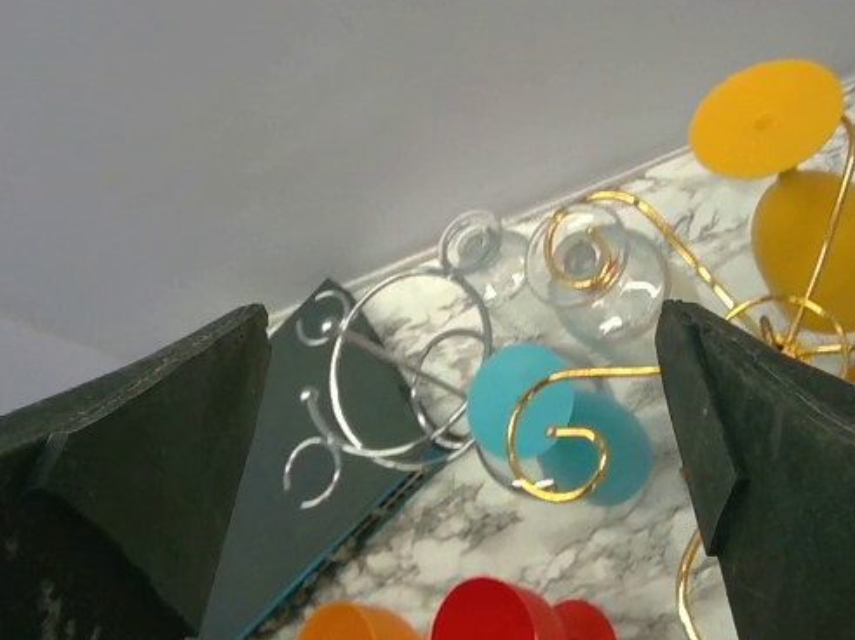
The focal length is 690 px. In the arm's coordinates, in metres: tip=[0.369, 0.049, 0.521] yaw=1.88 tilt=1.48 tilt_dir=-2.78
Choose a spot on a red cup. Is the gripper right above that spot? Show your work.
Red cup: at (484, 611)
Spot straight below the gripper: (813, 580)
Gap right in the picture: about -0.201 m
Gap up in the picture: about -0.021 m
Picture right, in the arm's axes = (cos(yaw), sin(yaw)) = (cos(1.88), sin(1.88)) = (-0.304, 0.953)
Picture up, in the arm's axes = (-sin(yaw), cos(yaw)) = (-0.953, -0.304)
Move = gap right * picture right + gap up * picture up = -0.201 * (-0.304, 0.953) + (-0.021) * (-0.953, -0.304) = (0.081, -0.185) m
Target = tip + move = (0.369, 0.049) + (0.081, -0.185) = (0.450, -0.136) m
Distance to move = sqrt(0.081^2 + (-0.185)^2) = 0.202 m
Lined up (within 0.02 m)? 0.202 >= 0.02, so no
